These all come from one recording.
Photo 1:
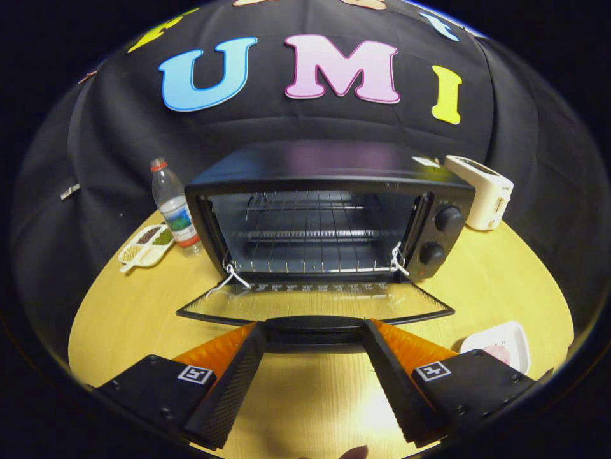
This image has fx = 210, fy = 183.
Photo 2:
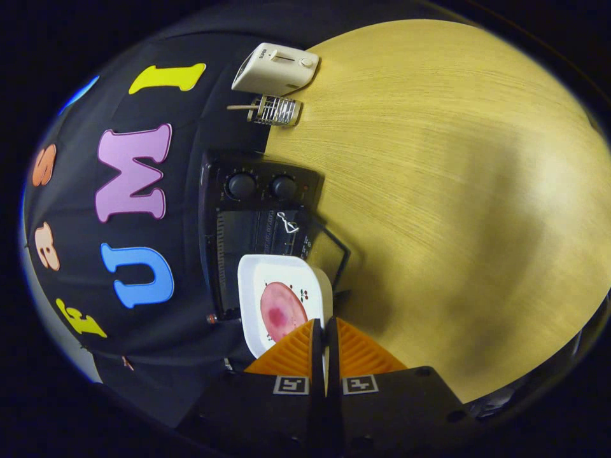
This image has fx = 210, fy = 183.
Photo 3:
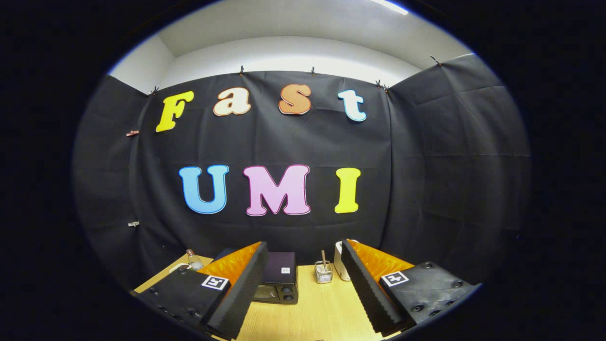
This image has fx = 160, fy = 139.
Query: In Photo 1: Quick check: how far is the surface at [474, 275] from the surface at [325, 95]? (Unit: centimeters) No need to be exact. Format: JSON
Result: {"answer_cm": 69}
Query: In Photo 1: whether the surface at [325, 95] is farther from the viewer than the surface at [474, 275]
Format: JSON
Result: {"answer": true}
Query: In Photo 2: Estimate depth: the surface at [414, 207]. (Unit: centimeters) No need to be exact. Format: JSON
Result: {"answer_cm": 22}
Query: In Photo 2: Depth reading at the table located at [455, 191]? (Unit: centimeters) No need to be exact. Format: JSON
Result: {"answer_cm": 17}
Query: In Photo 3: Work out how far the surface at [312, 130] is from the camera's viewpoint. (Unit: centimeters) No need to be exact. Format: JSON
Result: {"answer_cm": 87}
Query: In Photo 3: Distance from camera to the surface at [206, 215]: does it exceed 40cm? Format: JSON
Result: {"answer": true}
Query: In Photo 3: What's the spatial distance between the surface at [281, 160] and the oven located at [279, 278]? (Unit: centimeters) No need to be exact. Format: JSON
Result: {"answer_cm": 65}
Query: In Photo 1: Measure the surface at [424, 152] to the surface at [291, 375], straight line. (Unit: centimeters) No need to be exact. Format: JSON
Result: {"answer_cm": 86}
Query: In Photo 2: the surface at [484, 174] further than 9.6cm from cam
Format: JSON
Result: {"answer": true}
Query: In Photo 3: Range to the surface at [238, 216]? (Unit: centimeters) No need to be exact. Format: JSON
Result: {"answer_cm": 79}
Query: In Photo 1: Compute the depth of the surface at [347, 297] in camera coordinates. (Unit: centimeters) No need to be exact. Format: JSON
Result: {"answer_cm": 29}
